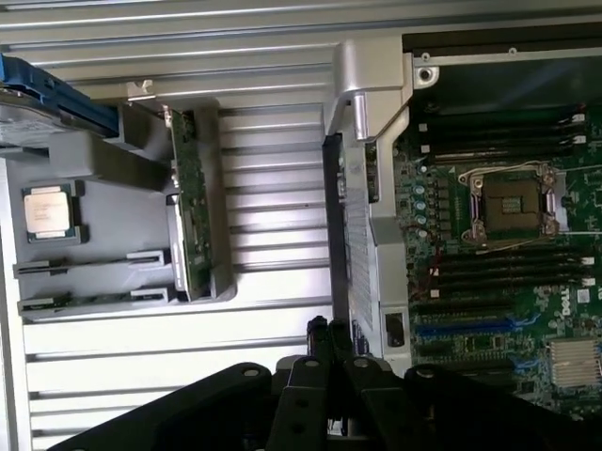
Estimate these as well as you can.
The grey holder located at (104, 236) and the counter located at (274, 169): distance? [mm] approx 181 millimetres
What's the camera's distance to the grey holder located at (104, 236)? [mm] Approximately 367 millimetres.
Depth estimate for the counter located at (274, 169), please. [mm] It's about 374 millimetres away.
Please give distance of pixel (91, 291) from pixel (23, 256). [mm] Somewhere around 77 millimetres.
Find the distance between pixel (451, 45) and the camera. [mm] Depth: 210 millimetres.
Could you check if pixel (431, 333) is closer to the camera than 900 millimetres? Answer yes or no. Yes.
